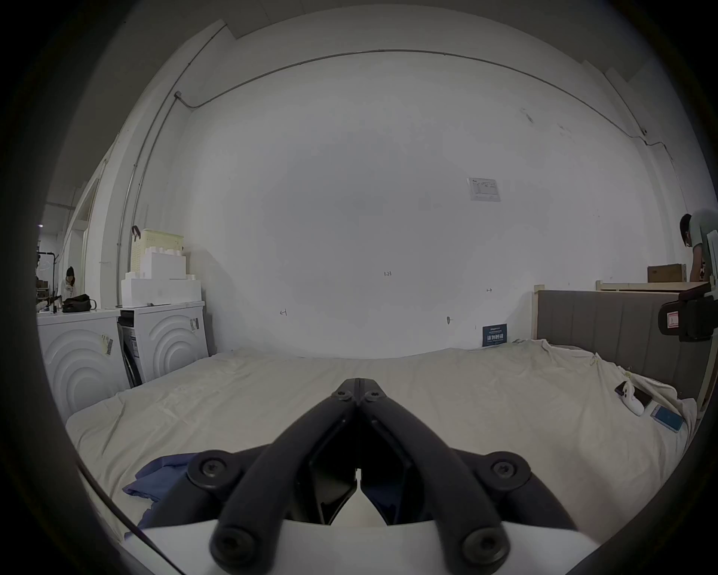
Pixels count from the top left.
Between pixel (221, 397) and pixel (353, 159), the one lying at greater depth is pixel (353, 159).
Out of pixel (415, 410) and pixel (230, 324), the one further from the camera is pixel (230, 324).
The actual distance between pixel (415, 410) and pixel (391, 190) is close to 112.9 cm.
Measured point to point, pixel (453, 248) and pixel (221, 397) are 132.4 cm apart.
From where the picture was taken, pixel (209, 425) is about 42.5 cm away.
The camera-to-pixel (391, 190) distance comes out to 116.7 cm.
